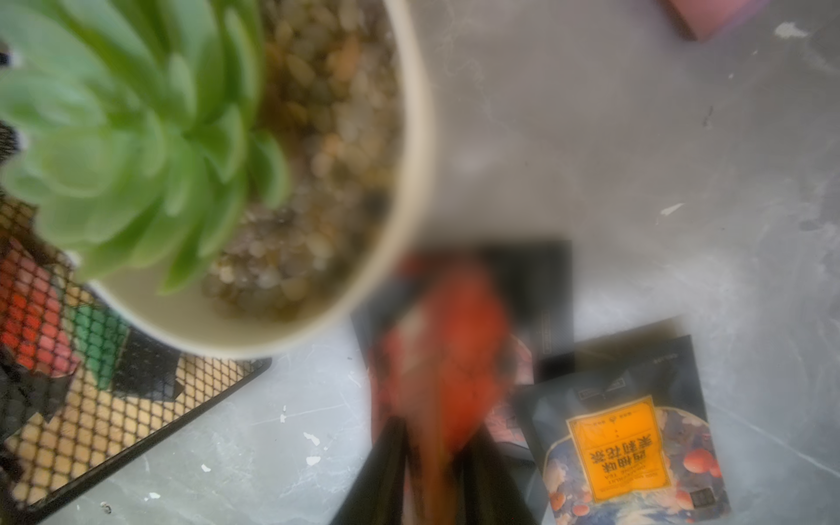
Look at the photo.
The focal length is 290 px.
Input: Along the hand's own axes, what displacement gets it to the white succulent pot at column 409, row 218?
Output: 0.004m to the left / 0.071m up / 0.011m back
